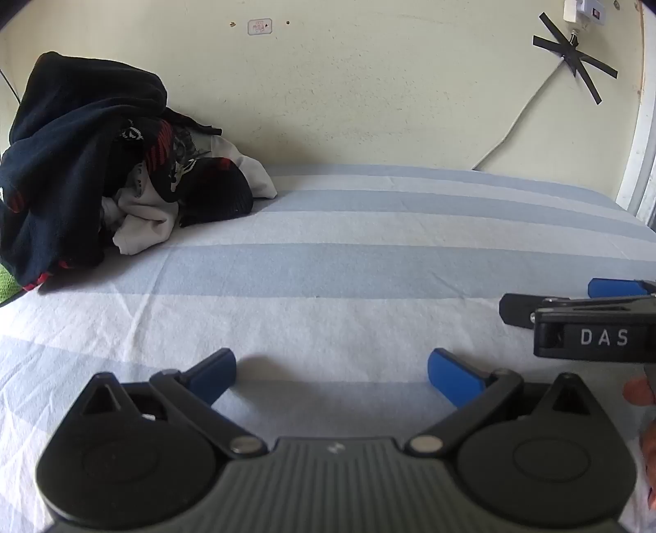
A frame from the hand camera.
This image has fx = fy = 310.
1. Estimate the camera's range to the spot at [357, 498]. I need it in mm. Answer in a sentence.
It's about 45 mm away.
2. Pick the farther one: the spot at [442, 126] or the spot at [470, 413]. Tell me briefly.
Probably the spot at [442, 126].
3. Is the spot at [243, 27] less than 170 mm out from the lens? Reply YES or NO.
NO
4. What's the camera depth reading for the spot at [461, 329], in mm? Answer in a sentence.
The camera is 168 mm from the spot at [461, 329].
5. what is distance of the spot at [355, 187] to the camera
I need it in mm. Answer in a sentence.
It's roughly 339 mm from the lens.
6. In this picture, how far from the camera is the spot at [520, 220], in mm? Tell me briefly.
Roughly 290 mm from the viewpoint.
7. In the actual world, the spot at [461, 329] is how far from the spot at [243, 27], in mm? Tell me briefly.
Just about 439 mm.
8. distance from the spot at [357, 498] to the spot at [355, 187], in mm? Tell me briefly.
Straight line: 330 mm.
